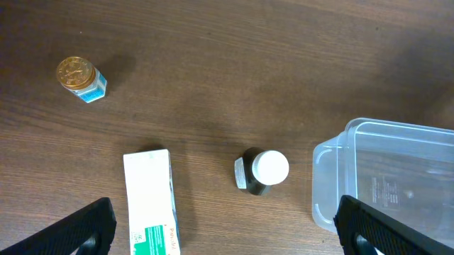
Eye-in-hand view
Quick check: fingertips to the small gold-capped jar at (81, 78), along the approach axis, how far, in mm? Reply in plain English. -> Along the gripper's pointing direction, the small gold-capped jar at (81, 78) lies ahead of the fingertips by 188 mm.
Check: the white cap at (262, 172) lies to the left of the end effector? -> No.
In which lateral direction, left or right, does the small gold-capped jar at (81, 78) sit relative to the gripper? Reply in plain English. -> To center on the small gold-capped jar at (81, 78), the arm must translate left.
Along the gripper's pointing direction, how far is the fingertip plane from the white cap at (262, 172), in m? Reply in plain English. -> Looking down the gripper's axis, the fingertips are behind the white cap at (262, 172) by 0.093 m.
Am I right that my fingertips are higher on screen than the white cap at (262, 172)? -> No.
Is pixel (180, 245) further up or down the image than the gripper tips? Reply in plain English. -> Pixel (180, 245) is further down in the image.
